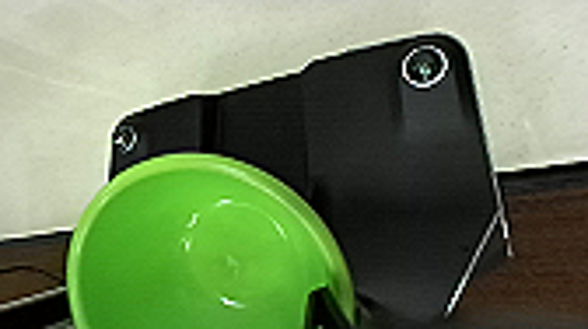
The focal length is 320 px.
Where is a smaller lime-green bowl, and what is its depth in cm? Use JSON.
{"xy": [211, 253], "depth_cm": 17.2}
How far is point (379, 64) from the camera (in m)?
0.436
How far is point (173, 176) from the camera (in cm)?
15.1
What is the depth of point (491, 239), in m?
0.360
